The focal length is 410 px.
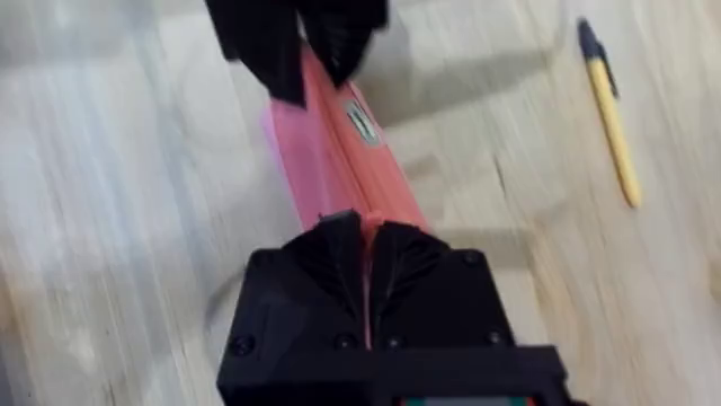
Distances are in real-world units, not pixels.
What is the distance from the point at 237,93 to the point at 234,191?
7.8 cm

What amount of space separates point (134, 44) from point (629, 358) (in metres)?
0.456

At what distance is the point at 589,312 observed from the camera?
316mm

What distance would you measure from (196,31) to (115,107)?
3.48 inches

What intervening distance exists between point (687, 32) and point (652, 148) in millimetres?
96

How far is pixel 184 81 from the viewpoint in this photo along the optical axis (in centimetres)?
32.6

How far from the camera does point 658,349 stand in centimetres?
31.5

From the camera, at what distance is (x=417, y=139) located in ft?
1.058

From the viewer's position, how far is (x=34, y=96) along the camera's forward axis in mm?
326

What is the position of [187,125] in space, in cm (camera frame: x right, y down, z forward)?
(-14.0, -5.6, 32.5)

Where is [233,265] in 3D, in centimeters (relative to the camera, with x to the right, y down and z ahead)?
(-10.2, 5.3, 32.1)

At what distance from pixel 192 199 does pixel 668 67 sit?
15.27 inches

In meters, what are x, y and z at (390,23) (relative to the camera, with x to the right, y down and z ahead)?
(0.020, -0.138, 0.326)

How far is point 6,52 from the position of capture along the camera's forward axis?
32.7 centimetres

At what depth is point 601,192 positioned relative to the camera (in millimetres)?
320

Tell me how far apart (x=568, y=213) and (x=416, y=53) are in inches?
6.78

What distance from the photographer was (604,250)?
12.53 inches

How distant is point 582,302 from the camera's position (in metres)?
0.317
